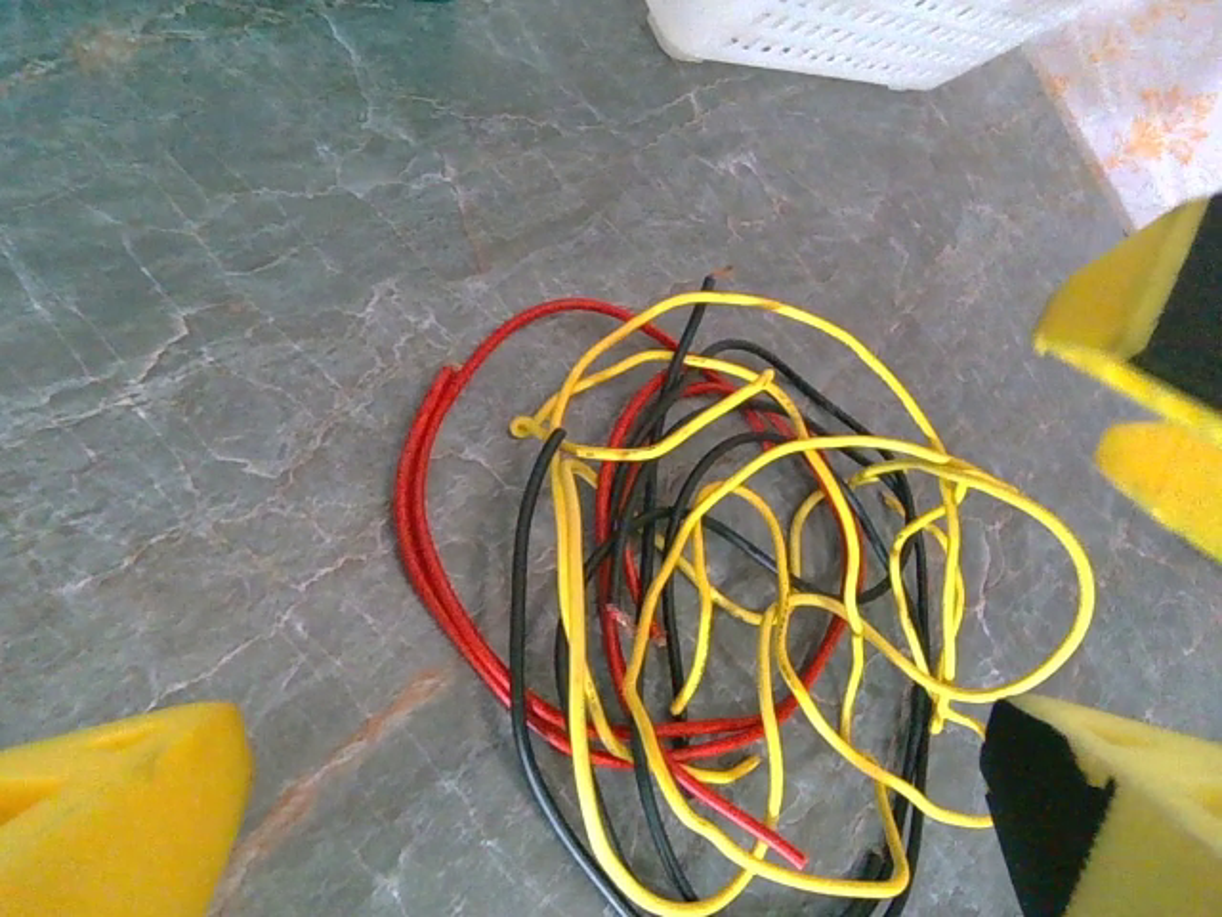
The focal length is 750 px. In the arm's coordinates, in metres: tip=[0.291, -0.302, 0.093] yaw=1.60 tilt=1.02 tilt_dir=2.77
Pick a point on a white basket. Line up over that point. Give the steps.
White basket: at (892, 42)
Where the gripper would land: (409, 772)
Offset right in the image ≈ 0.161 m
Offset up in the image ≈ 0.286 m
Image right, in the arm's axes = (cos(yaw), sin(yaw)) = (cos(1.60), sin(1.60)) = (-0.029, 1.000)
Image up, in the arm's axes = (-sin(yaw), cos(yaw)) = (-1.000, -0.029)
Move = offset right × image right + offset up × image up = 0.161 × (-0.029, 1.000) + 0.286 × (-1.000, -0.029) = (-0.291, 0.153) m
Goal = tip + move = (0.291, -0.302) + (-0.291, 0.153) = (0.000, -0.149) m
Distance to move = √((-0.291)² + 0.153²) = 0.329 m
Lined up already (within 0.02 m)? 0.329 ≥ 0.02, so no
